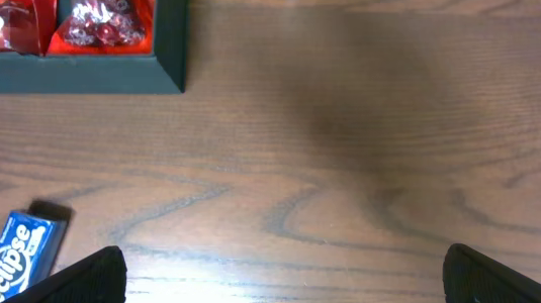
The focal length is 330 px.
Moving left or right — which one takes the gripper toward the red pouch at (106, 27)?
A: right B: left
B: left
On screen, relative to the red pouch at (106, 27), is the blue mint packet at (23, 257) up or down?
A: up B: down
B: down
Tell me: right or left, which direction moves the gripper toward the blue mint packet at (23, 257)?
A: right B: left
B: left
